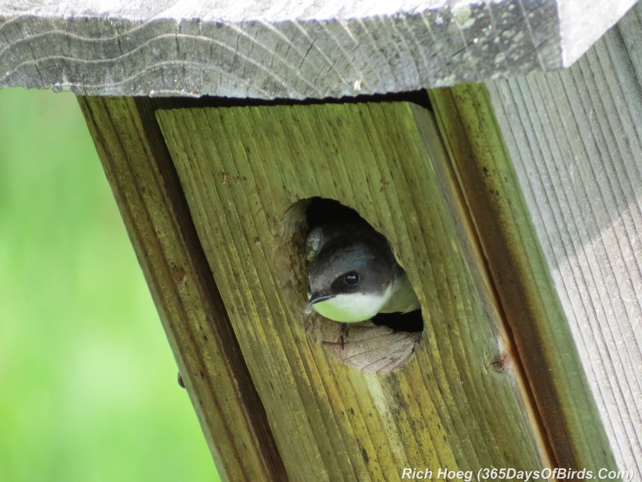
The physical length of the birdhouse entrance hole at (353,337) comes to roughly 42 millimeters.
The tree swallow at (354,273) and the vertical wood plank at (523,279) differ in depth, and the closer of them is the vertical wood plank.
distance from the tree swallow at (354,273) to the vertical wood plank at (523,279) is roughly 68 millimeters
